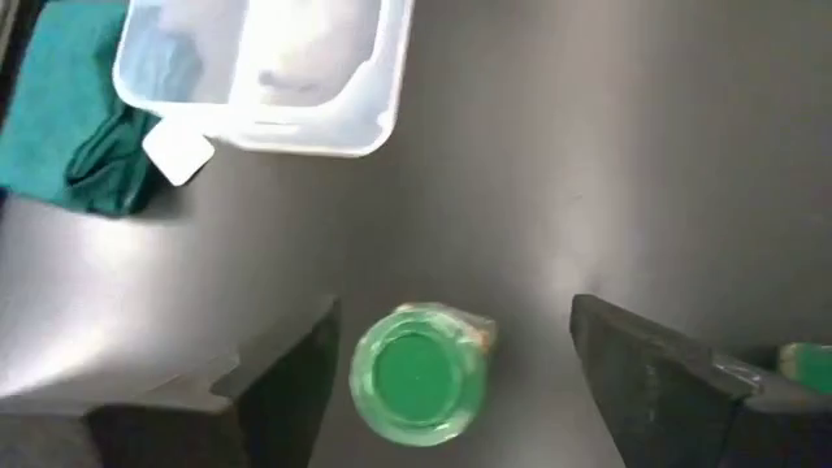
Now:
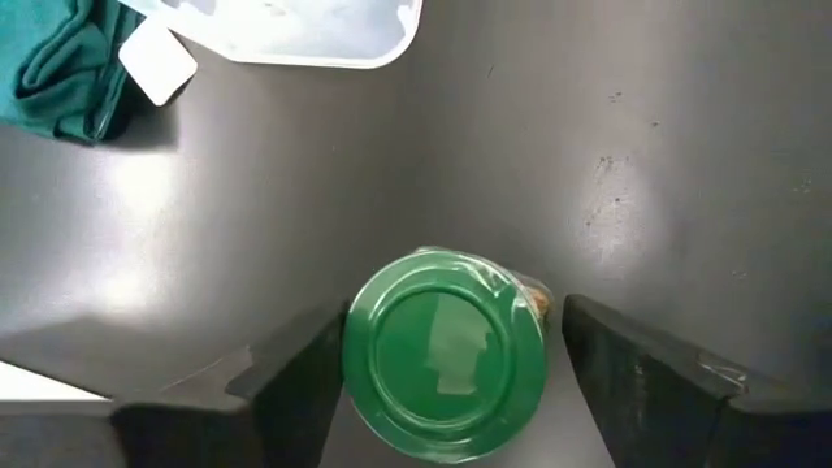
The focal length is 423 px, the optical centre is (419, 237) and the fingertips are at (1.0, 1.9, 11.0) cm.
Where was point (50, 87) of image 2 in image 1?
[91, 175]
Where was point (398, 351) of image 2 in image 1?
[394, 375]
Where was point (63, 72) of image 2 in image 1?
[101, 162]
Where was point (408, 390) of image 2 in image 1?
[399, 401]
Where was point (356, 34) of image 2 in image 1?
[346, 133]
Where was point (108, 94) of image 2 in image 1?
[134, 177]
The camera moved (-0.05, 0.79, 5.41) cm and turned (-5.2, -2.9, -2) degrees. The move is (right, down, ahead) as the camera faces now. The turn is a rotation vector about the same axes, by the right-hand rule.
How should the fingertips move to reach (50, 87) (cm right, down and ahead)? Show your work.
In image 1: (91, 175)
Lens distortion: small
Corrected for the turn = (91, 175) rotated by (5.2, 2.9, 2) degrees = (121, 127)
Disparity in x = 121 - 50 = 71 px
Pixels from centre = 121 - 419 = -298 px
Depth = (focal length × move right - pixels from centre × move ahead) / disparity = (423 × (-0.05) - (-298) × 5.41) / 71 = (-21.15 - (-1612.18)) / 71 = 1591.03 / 71 = 22.4 cm
Right of the camera ≈ -19.9 cm
Down from the camera ≈ -8.1 cm
Offset = (right, down, depth) - fingertips = (-19.9, -8.1, 22.4) - (1.0, 1.9, 11.0) = (-20.9, -10.0, 11.4) cm
Is that point where the fingertips would close? no
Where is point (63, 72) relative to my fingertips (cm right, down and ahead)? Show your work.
In image 1: (101, 162)
Lens distortion: small
Corrected for the turn = (101, 162) rotated by (5.2, 2.9, 2) degrees = (130, 114)
Disparity in x = 130 - 63 = 67 px
Pixels from centre = 130 - 419 = -289 px
Depth = (focal length × move right - pixels from centre × move ahead) / disparity = (423 × (-0.05) - (-289) × 5.41) / 67 = (-21.15 - (-1563.49)) / 67 = 1542.34 / 67 = 23.0 cm
Right of the camera ≈ -19.7 cm
Down from the camera ≈ -9.1 cm
Offset = (right, down, depth) - fingertips = (-19.7, -9.1, 23.0) - (1.0, 1.9, 11.0) = (-20.7, -11.0, 12.0) cm
Is that point where the fingertips would close? no
